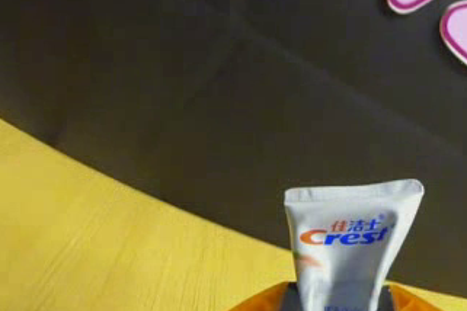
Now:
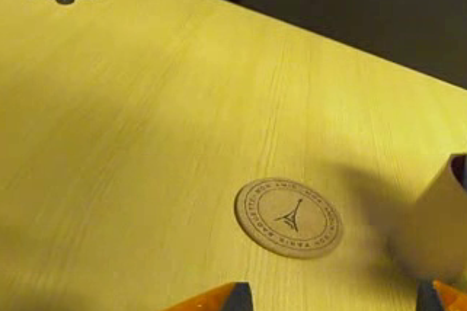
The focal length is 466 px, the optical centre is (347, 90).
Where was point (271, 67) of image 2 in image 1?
[39, 252]
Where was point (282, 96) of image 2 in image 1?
[32, 306]
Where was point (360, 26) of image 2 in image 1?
[199, 194]
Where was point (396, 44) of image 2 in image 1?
[252, 220]
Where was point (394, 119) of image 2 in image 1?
out of view
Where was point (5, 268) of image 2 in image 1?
out of view
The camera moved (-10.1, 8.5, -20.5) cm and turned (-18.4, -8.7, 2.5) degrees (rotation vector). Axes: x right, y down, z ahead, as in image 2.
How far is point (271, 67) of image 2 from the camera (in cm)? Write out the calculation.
In image 1: (39, 252)
Lens distortion: too large to triangulate
Estimated depth ~ 57.3 cm
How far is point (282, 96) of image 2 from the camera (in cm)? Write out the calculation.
In image 1: (32, 306)
Lens distortion: too large to triangulate
Estimated depth ~ 52.1 cm
